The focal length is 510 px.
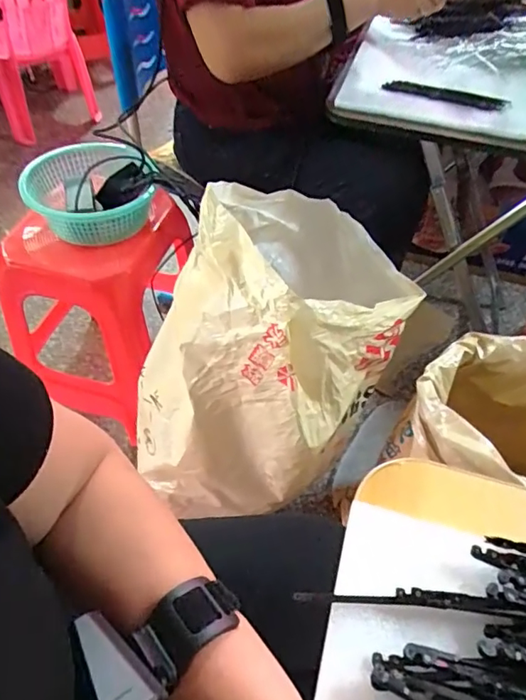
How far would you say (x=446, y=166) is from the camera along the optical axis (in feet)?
3.77

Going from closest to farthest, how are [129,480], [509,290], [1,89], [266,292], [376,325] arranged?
[129,480] → [266,292] → [376,325] → [509,290] → [1,89]

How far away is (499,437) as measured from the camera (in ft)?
2.96

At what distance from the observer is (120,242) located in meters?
0.95

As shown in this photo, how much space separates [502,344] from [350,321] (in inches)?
8.98

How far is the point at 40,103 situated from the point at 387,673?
8.854ft

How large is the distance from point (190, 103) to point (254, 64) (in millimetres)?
236

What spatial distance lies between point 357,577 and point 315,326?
38.0 cm

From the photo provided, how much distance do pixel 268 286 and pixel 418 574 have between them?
37.5cm

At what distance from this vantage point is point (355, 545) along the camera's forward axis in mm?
334

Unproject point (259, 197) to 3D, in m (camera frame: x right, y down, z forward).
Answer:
(-0.005, -0.241, 0.804)

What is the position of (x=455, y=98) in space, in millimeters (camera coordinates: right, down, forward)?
(306, -399, 804)

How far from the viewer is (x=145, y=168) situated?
94.9 cm

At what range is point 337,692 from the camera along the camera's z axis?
28.1cm

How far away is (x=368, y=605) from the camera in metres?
0.31

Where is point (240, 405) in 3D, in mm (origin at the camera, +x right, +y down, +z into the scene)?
(-33, 81, 751)

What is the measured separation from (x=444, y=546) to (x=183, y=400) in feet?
1.76

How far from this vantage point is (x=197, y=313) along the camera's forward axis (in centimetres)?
69.4

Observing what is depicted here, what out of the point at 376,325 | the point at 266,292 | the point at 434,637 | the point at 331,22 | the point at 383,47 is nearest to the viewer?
the point at 434,637

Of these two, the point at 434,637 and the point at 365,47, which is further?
the point at 365,47

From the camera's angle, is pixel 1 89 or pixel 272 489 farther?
pixel 1 89

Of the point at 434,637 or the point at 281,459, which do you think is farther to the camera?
the point at 281,459

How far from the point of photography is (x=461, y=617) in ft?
1.00
